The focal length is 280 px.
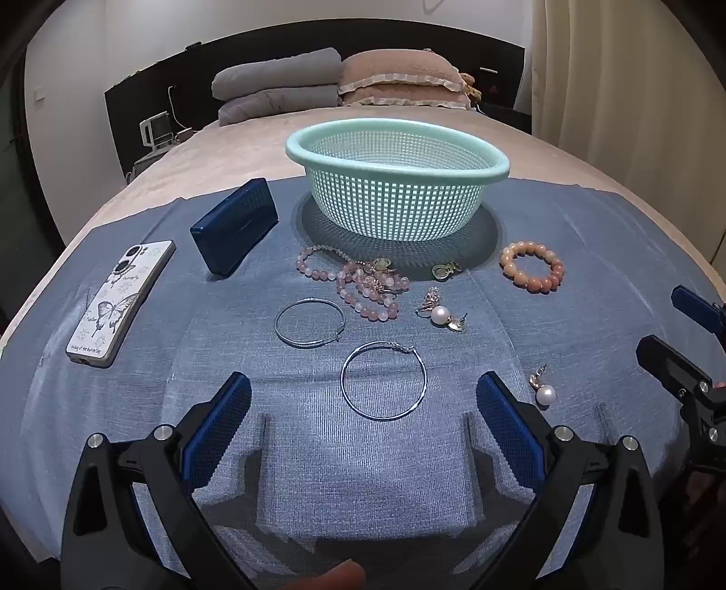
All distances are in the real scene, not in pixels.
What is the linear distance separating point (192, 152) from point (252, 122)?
411mm

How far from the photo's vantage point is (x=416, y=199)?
0.608ft

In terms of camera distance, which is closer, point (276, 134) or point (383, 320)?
point (383, 320)

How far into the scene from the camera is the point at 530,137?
0.77 meters

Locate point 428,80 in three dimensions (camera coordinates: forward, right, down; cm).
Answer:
(106.1, 33.0, -107.4)

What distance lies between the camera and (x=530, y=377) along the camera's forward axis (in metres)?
0.14

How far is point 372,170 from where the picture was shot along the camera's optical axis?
0.533 ft

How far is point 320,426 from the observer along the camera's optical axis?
0.13 meters

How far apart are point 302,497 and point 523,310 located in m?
0.19

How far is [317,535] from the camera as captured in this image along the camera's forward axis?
0.300 ft

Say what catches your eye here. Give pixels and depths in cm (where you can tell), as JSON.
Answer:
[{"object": "dark blue box", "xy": [236, 225], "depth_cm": 22.0}, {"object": "orange bead bracelet", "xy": [532, 266]}, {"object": "blue cloth", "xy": [363, 477], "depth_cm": 11.3}, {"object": "mint green basket", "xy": [454, 175], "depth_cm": 16.1}, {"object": "butterfly case", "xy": [114, 304]}]

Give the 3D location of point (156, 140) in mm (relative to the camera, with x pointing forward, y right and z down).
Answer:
(1120, -1205, -909)

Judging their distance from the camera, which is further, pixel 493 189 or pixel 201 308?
pixel 493 189

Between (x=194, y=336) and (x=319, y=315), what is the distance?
9.3cm

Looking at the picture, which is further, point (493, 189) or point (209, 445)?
point (493, 189)

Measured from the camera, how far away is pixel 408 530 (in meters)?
0.09

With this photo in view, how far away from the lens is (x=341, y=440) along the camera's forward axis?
0.13 m

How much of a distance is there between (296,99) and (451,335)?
133.3cm
